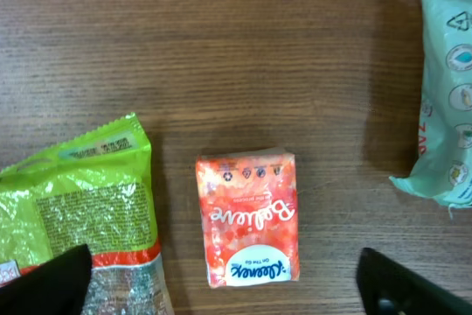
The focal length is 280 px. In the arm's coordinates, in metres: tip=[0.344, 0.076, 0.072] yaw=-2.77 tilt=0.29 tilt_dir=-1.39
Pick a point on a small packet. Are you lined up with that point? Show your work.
Small packet: pixel (246, 180)
Where the gripper would land: (218, 208)
Gap right in the picture ≈ 0.015 m
Gap up in the picture ≈ 0.016 m
Picture right, in the arm's axes = (cos(yaw), sin(yaw)) = (cos(-2.77), sin(-2.77)) = (-0.932, -0.363)
Picture up, in the arm's axes = (-sin(yaw), cos(yaw)) = (0.363, -0.932)
Move = gap right × picture right + gap up × picture up = 0.015 × (-0.932, -0.363) + 0.016 × (0.363, -0.932) = (-0.008, -0.020) m
Target = tip + move = (0.344, 0.076) + (-0.008, -0.020) = (0.336, 0.056) m
Length of the move = √((-0.008)² + (-0.020)²) = 0.022 m
Lined up (within 0.02 m)? 0.022 ≥ 0.02, so no
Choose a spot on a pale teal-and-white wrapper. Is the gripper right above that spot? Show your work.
Pale teal-and-white wrapper: pixel (456, 178)
Where the gripper would land: (218, 208)
Gap right in the picture ≈ 0.116 m
Gap up in the picture ≈ 0.018 m
Picture right, in the arm's axes = (cos(yaw), sin(yaw)) = (cos(-2.77), sin(-2.77)) = (-0.932, -0.363)
Picture up, in the arm's axes = (-sin(yaw), cos(yaw)) = (0.363, -0.932)
Move = gap right × picture right + gap up × picture up = 0.116 × (-0.932, -0.363) + 0.018 × (0.363, -0.932) = (-0.102, -0.059) m
Target = tip + move = (0.344, 0.076) + (-0.102, -0.059) = (0.242, 0.017) m
Length of the move = √((-0.102)² + (-0.059)²) = 0.118 m
Lined up (within 0.02 m)? 0.118 ≥ 0.02, so no
